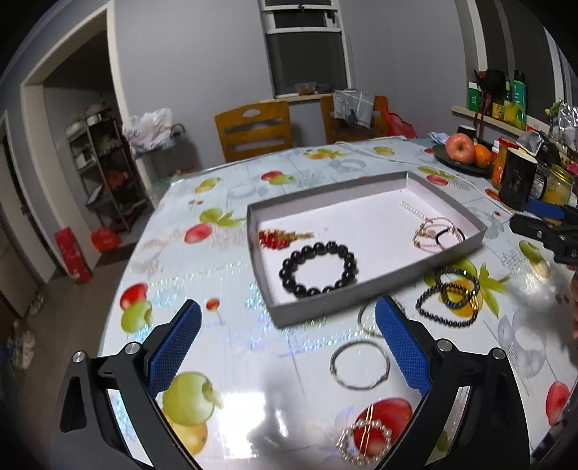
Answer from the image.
Of the two, point 393,208 and point 371,159, the one nearest the camera is point 393,208.
The nearer to the camera, of point 449,254 and point 313,113, is point 449,254.
The estimated depth of point 325,220 from the camera is 12.8 inches.
From the lens, point 226,127 is about 43.2 inches away.
The depth of point 196,416 is 5.2 inches.
Taking depth into account, point 325,220 and point 449,254 are 7.2 inches apart.
The estimated distance from point 226,127 to point 371,159 is 35.7 inches.
